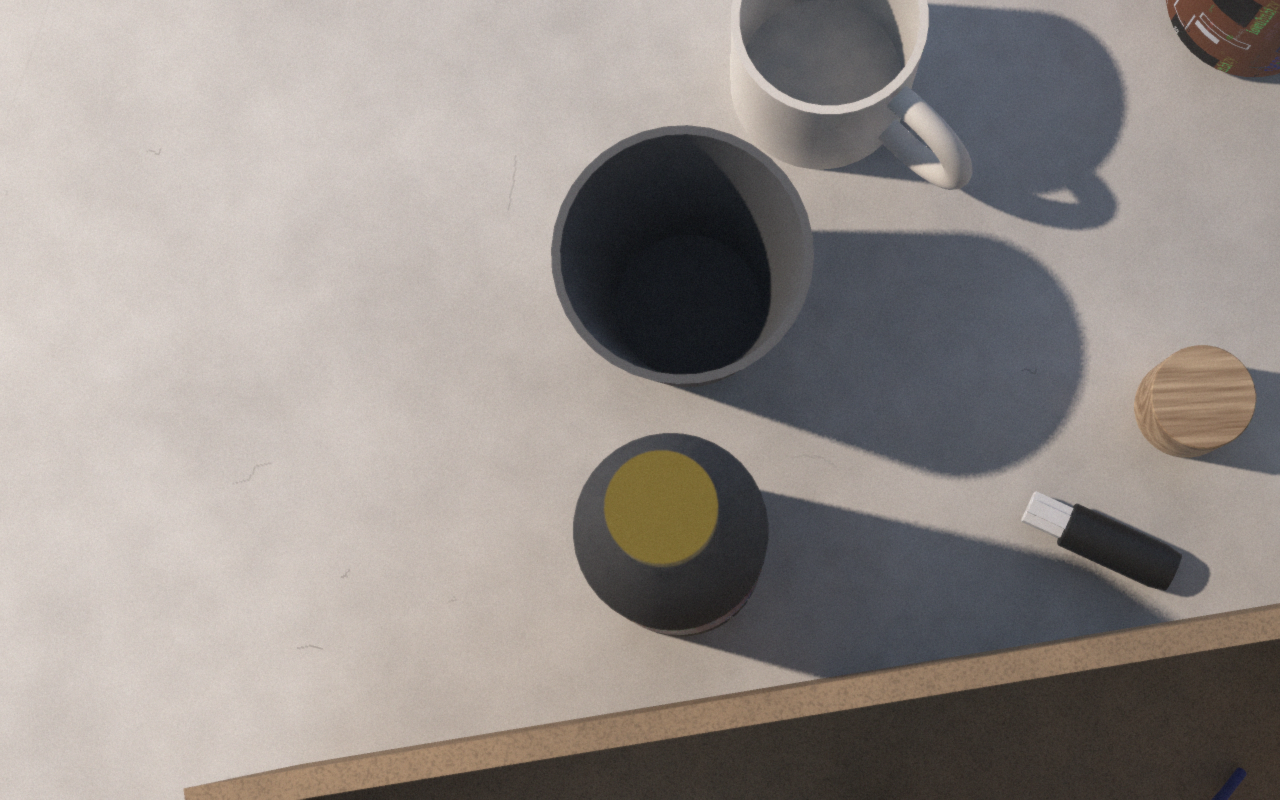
Question: please estimate depth for the mug @ (839, 72)
Answer: ~81.5 cm

Question: please estimate depth for the bottle @ (671, 533)
Answer: ~56.9 cm

Question: please estimate depth for the plug @ (1104, 541)
Answer: ~77.9 cm

Question: please estimate depth for the cylinder @ (1195, 401)
Answer: ~76.6 cm

Question: please estimate depth for pixel (1088, 375)
Answer: ~80.1 cm

Question: please estimate depth for pixel (949, 159)
Answer: ~74.8 cm

Question: Which is nearer to the camera, would you say: pixel (756, 499) or pixel (633, 436)?
Answer: pixel (756, 499)

Question: Find the real distance, not the image one, between the cylinder @ (1195, 401) and the plug @ (1104, 541).
Answer: ~6.0 cm

